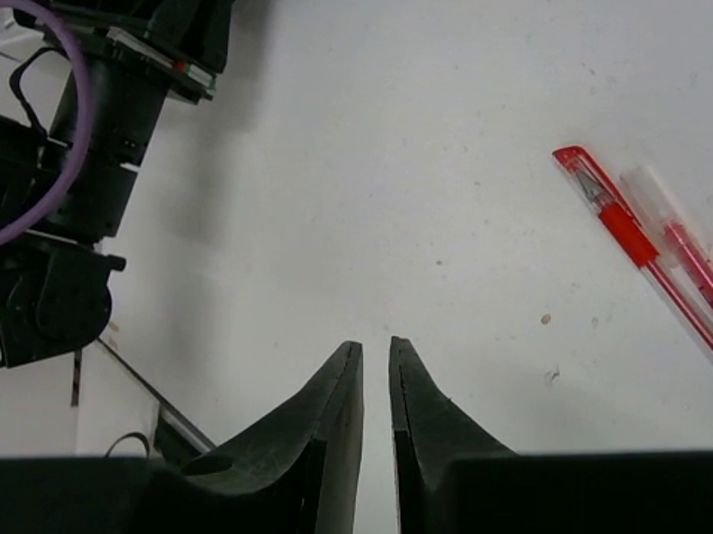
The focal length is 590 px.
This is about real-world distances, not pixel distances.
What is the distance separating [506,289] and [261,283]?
21.3 centimetres

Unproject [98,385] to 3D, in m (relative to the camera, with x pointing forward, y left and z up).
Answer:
(0.673, 0.287, -0.133)

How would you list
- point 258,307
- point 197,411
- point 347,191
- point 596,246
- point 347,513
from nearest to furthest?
point 347,513 < point 596,246 < point 347,191 < point 258,307 < point 197,411

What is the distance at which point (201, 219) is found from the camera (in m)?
0.506

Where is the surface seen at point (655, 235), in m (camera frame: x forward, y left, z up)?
(0.234, -0.123, 0.013)

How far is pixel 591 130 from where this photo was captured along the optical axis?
0.257 metres

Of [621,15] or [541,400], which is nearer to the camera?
[621,15]

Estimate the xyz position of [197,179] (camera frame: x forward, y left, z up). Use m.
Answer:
(0.508, 0.134, 0.074)

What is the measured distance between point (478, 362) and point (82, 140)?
0.848 feet

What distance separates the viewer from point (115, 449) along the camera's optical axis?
0.645m

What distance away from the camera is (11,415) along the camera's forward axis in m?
0.688

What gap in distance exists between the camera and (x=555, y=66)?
26.9 centimetres

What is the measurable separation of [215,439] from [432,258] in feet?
0.925

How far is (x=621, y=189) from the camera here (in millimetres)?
246

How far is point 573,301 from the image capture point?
265 mm

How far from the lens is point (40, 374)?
2.302 ft

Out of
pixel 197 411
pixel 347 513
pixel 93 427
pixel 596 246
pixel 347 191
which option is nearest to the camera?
pixel 347 513

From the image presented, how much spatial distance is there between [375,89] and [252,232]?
0.155 m

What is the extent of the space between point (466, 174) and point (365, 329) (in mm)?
118

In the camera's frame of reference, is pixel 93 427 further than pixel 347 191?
Yes

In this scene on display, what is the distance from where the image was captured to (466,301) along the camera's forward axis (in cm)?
31.0

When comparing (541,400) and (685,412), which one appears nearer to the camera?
(685,412)

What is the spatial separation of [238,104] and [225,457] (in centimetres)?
41.6
